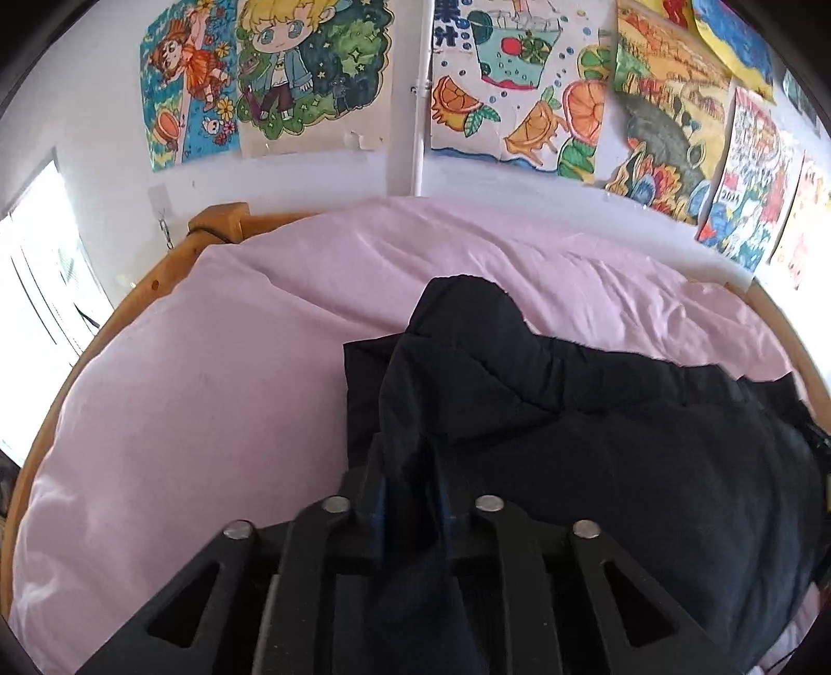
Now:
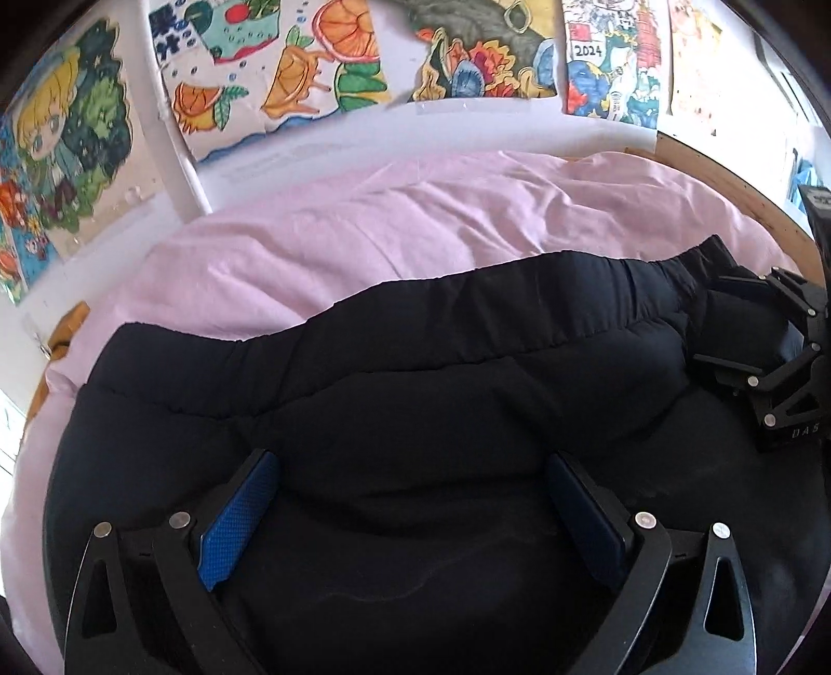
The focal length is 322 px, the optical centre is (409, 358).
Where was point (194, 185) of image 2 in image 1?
[417, 164]
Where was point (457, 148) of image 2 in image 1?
[617, 238]
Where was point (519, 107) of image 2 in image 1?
[668, 224]
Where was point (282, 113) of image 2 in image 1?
[517, 152]
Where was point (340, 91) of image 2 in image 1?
[562, 158]
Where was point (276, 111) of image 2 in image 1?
[513, 147]
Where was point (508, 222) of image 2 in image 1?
[647, 316]
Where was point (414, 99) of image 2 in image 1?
[605, 188]
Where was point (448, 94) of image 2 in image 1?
[628, 194]
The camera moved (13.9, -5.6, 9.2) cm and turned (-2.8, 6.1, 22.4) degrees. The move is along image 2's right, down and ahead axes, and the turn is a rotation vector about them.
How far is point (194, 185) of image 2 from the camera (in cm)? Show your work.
In image 1: (417, 164)
Lens distortion: too large to triangulate
Estimated depth ≈ 31.1 cm
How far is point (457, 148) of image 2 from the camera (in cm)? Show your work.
In image 1: (617, 238)
Lens distortion: too large to triangulate
Estimated depth ≈ 37.7 cm
